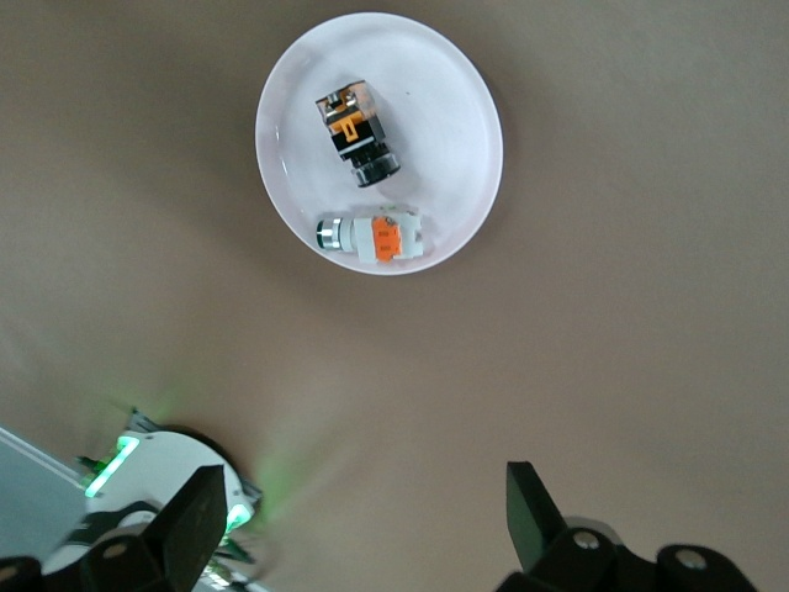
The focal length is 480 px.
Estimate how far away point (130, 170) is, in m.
0.419
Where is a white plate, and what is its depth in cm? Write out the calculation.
Position in the image: (437, 110)
Opposite edges: (257, 144), (502, 144)
Size in pixels = 502 - 257 = 245 px
Actual size ≈ 18.1 cm
Distance = focal length * actual size / size in pixels = 480 * 18.1 / 245 = 35.5 cm
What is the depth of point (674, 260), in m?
0.344
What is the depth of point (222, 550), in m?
0.600
